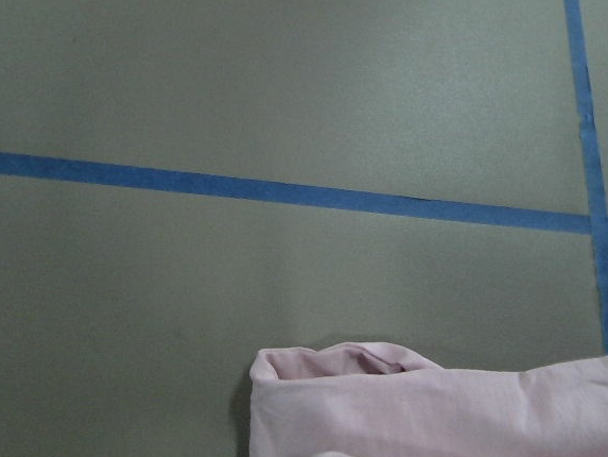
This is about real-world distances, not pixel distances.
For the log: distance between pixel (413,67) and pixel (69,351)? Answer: roughly 21 centimetres
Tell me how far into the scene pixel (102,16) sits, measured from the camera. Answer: I'd estimate 24 centimetres.
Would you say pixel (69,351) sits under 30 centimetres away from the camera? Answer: Yep.
